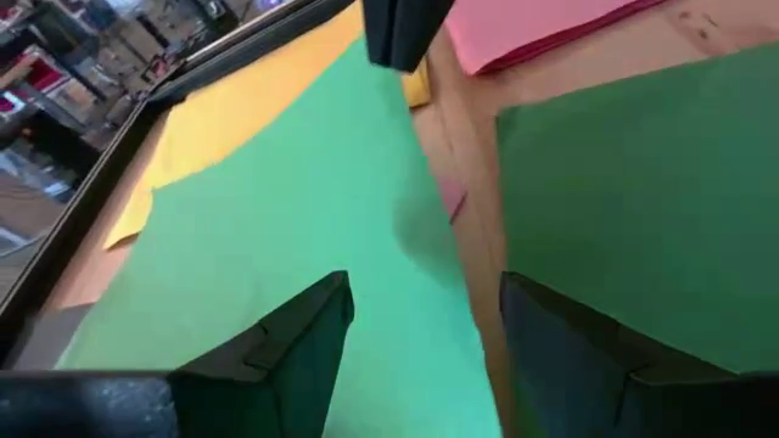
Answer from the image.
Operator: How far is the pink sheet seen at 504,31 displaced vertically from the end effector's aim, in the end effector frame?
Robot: up: 3.4 in
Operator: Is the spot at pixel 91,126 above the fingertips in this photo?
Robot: yes
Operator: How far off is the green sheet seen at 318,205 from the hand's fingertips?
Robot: 5.7 in
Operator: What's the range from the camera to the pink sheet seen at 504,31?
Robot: 10.2 in
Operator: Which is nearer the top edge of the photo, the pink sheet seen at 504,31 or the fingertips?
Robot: the pink sheet seen at 504,31
